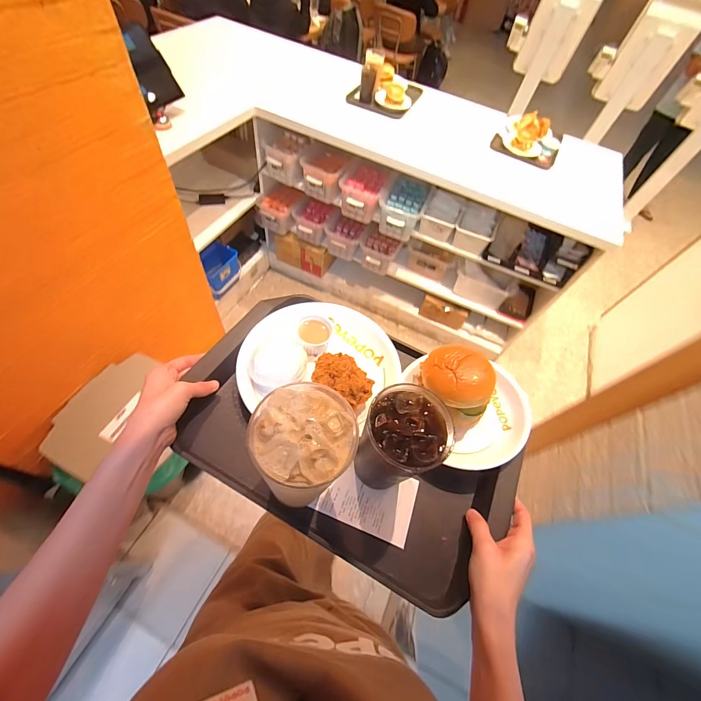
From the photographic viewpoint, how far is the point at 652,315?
176.2cm

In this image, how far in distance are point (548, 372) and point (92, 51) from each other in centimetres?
236.2

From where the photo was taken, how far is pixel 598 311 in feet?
7.46

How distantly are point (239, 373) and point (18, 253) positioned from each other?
2.593 feet

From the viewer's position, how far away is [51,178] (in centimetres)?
75.9

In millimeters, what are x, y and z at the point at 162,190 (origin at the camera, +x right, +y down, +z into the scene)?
(-587, -500, 1006)

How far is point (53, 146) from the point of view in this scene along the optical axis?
0.73 m

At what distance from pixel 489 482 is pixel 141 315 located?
1.21 m

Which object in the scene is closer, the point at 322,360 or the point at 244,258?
the point at 322,360

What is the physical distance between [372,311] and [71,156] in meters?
1.51

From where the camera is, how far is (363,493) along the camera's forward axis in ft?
1.29

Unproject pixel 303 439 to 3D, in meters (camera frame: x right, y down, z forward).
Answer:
(-0.038, 0.073, 0.263)

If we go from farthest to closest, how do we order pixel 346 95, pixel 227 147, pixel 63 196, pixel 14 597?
1. pixel 227 147
2. pixel 346 95
3. pixel 63 196
4. pixel 14 597

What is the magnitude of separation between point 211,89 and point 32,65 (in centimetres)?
83.7

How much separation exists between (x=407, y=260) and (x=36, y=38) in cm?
146.4

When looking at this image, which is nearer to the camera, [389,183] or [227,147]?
[389,183]

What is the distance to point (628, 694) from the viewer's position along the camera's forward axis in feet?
3.92

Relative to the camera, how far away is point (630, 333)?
1.90m

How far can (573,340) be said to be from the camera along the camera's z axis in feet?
7.21

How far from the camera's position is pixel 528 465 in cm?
67.9

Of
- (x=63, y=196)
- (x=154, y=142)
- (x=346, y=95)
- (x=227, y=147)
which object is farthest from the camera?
(x=227, y=147)

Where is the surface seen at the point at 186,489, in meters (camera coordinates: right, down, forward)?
(-0.648, 0.550, 1.274)

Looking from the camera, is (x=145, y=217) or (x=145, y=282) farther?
(x=145, y=282)
